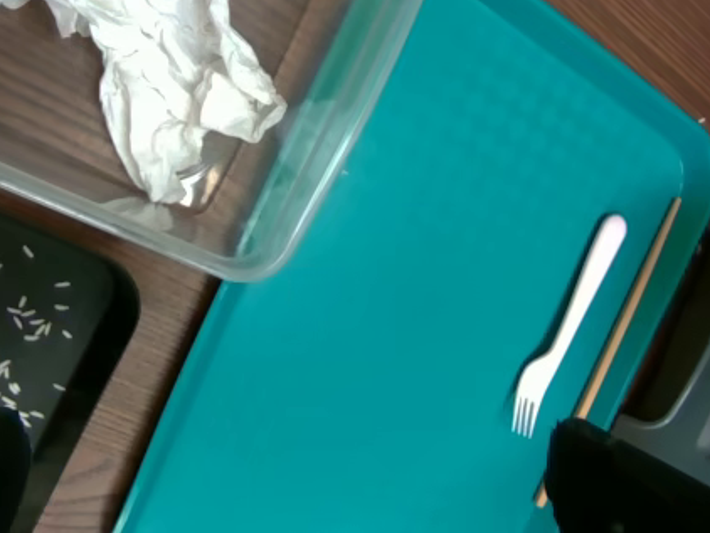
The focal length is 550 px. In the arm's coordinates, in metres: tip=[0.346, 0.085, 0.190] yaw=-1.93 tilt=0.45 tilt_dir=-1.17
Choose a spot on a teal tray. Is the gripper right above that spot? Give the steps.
Teal tray: pixel (333, 439)
Spot straight below the gripper: (160, 254)
Offset right in the picture ~ 0.100 m
Offset up in the picture ~ -0.117 m
Picture right, in the arm's axes = (cos(yaw), sin(yaw)) = (cos(-1.93), sin(-1.93)) = (-0.352, -0.936)
Picture up, in the arm's axes = (-sin(yaw), cos(yaw)) = (0.936, -0.352)
Move = offset right * picture right + offset up * picture up = 0.100 * (-0.352, -0.936) + (-0.117) * (0.936, -0.352) = (-0.145, -0.052) m
Goal = tip + move = (0.346, 0.085) + (-0.145, -0.052) = (0.201, 0.033) m
Distance to move = sqrt((-0.145)**2 + (-0.052)**2) = 0.154 m
Lined up (within 0.02 m)? 0.154 >= 0.02, so no
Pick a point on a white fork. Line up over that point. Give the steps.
White fork: pixel (535, 379)
Spot straight below the gripper: (160, 254)
Offset right in the picture ~ 0.241 m
Offset up in the picture ~ -0.093 m
Picture right, in the arm's axes = (cos(yaw), sin(yaw)) = (cos(-1.93), sin(-1.93)) = (-0.352, -0.936)
Picture up, in the arm's axes = (-sin(yaw), cos(yaw)) = (0.936, -0.352)
Move = offset right * picture right + offset up * picture up = 0.241 * (-0.352, -0.936) + (-0.093) * (0.936, -0.352) = (-0.172, -0.193) m
Goal = tip + move = (0.346, 0.085) + (-0.172, -0.193) = (0.174, -0.108) m
Distance to move = sqrt((-0.172)**2 + (-0.193)**2) = 0.259 m
Already lined up (within 0.02 m)? 0.259 >= 0.02, so no
